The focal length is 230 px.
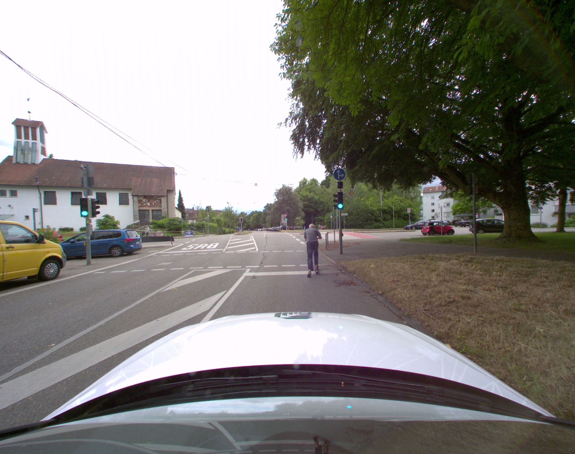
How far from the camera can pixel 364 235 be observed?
2620cm

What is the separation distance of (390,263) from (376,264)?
15.7 inches

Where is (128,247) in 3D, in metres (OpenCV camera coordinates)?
(-9.35, 1.20, 13.56)

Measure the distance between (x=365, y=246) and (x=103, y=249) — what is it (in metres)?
15.5

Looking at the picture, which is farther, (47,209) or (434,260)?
(47,209)

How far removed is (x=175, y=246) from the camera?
18536 millimetres

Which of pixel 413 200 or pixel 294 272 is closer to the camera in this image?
pixel 294 272

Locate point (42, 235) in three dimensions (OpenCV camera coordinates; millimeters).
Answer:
(-7681, 267, 7249)

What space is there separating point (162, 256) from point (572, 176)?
76.6 feet

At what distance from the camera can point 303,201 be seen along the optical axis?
6109 cm

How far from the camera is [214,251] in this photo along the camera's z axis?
1409 cm

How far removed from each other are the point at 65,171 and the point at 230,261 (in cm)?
4876

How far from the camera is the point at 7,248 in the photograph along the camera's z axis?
20.5 ft

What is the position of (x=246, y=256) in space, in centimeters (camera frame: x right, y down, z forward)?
(-198, 145, 1119)

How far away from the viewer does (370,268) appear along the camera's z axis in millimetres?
6381

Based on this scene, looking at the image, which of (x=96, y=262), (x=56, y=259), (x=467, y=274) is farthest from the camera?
(x=96, y=262)

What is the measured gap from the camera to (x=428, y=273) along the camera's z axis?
522 cm

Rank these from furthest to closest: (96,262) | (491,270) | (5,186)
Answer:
(5,186) > (96,262) > (491,270)

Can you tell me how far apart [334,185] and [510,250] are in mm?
39486

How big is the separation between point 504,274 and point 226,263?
859 cm

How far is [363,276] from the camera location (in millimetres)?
5974

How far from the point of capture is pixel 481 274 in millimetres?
4912

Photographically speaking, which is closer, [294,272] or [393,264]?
[393,264]
